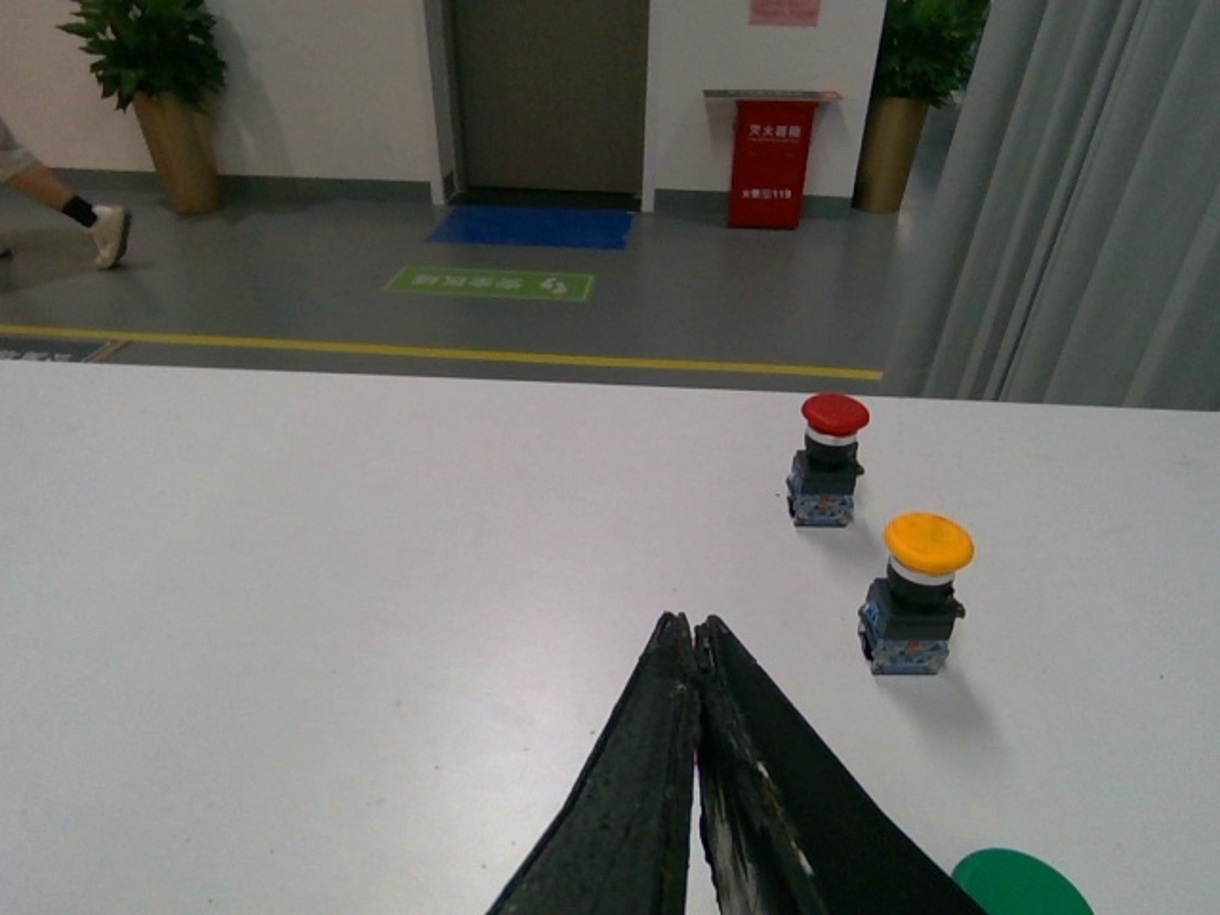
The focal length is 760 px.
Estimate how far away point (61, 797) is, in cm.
30.5
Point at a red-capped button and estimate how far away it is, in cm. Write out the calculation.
Location: (832, 414)
Endpoints: (803, 414), (868, 414)
Size in the image = 868 − 803 = 65 px
Actual size ≈ 3.6 cm
Depth = focal length × actual size ÷ size in the image = 760 × 3.6 ÷ 65 = 42.1 cm
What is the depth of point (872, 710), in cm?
34.6
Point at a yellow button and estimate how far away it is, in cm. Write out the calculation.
Location: (929, 544)
Endpoints: (887, 544), (973, 544)
Size in the image = 973 − 887 = 86 px
Actual size ≈ 3.6 cm
Depth = focal length × actual size ÷ size in the image = 760 × 3.6 ÷ 86 = 31.8 cm
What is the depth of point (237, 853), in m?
0.29
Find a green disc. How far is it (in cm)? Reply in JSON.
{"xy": [1005, 881], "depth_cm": 20.4}
